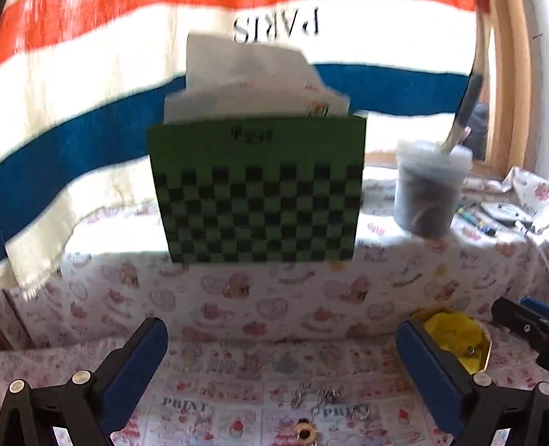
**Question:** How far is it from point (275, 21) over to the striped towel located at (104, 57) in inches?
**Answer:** around 7.4 in

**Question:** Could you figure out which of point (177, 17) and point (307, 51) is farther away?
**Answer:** point (307, 51)

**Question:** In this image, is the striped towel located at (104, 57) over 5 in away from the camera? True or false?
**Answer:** true

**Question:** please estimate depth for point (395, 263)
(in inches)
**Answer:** around 10.7 in

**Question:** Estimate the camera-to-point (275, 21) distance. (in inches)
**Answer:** around 9.9 in

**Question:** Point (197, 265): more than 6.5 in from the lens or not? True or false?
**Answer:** true

